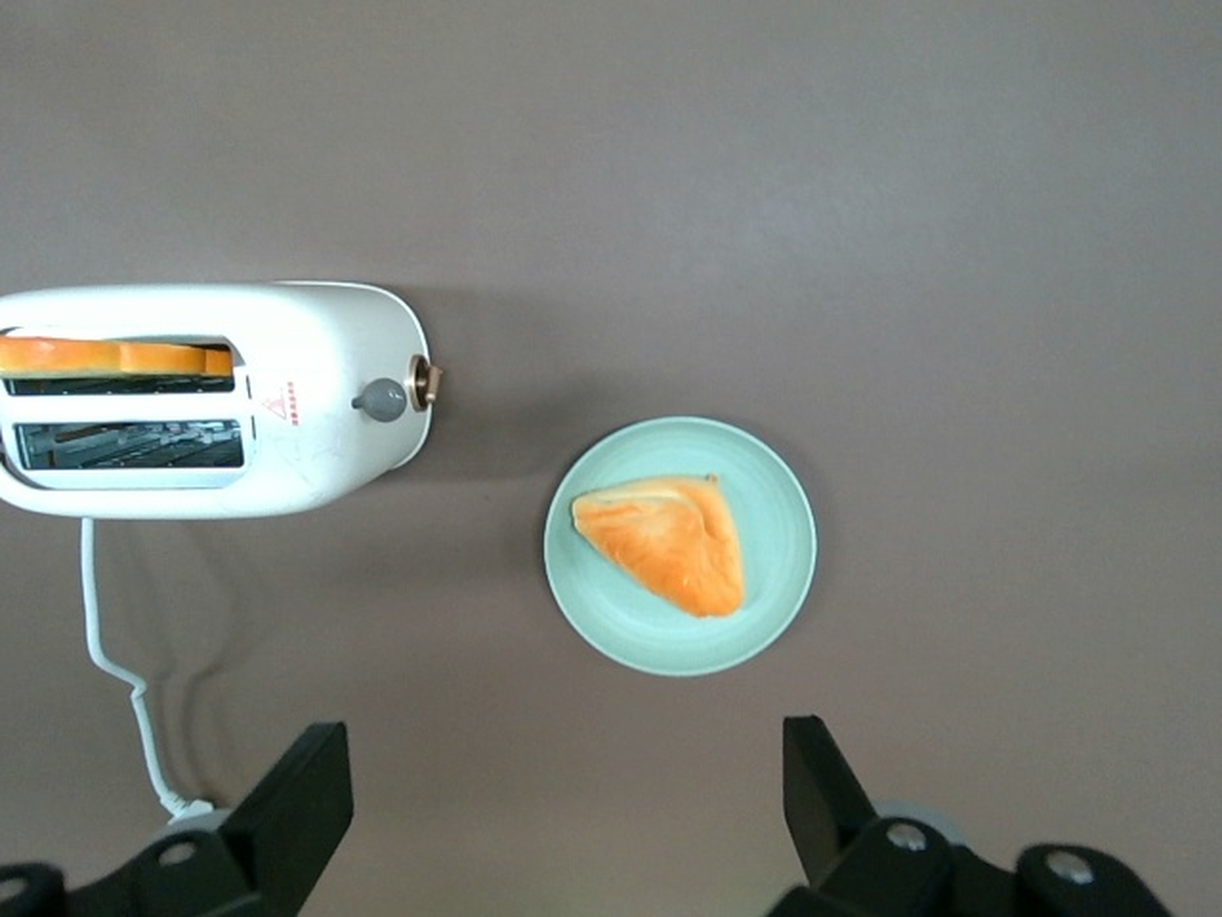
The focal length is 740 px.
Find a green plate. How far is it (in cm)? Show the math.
Location: (621, 619)
Opposite edges: (545, 546), (816, 546)
Size in pixels = 816 - 545 = 271 px
Real size ≈ 20.1 cm
Depth = focal length * real size / size in pixels = 740 * 20.1 / 271 = 54.9 cm
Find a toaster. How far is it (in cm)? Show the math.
Location: (319, 409)
Opposite edges: (217, 285), (222, 516)
Size in pixels = sqrt((222 - 217)^2 + (516 - 285)^2) = 231 px
Real size ≈ 12.6 cm
Depth = focal length * real size / size in pixels = 740 * 12.6 / 231 = 40.4 cm
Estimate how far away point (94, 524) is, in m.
0.583
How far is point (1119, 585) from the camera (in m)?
0.554
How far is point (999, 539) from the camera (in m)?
0.551
